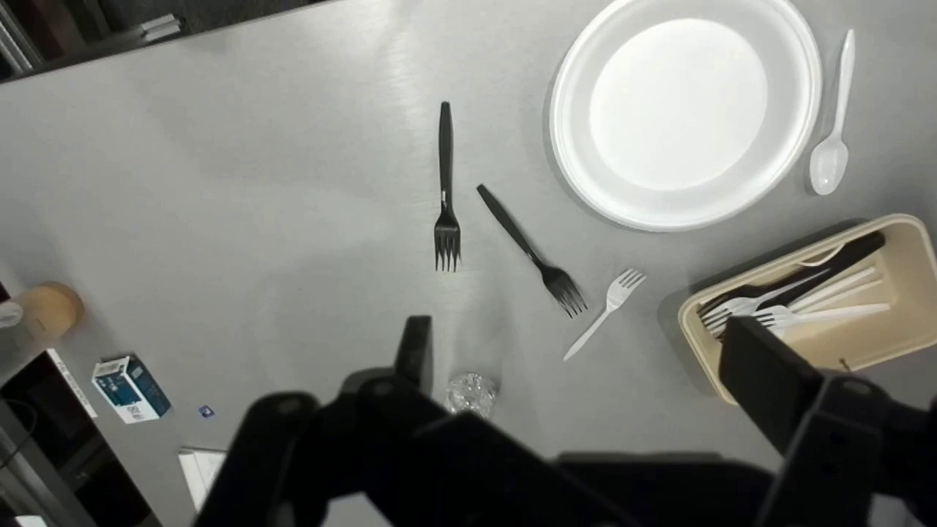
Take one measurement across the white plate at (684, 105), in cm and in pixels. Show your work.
Actual size ≈ 22.5 cm
Edge pixels: (550, 115), (816, 115)
Size in the image = 816 - 550 = 266 px
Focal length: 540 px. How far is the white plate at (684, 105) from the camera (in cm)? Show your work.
Depth = focal length · actual size / size in the image = 540 · 22.5 / 266 = 45.7 cm
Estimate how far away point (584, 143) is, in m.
0.51
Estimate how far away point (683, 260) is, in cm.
56.1
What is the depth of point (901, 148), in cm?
48.4
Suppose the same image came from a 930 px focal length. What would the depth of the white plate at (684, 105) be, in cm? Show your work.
Depth = focal length · actual size / size in the image = 930 · 22.5 / 266 = 78.7 cm
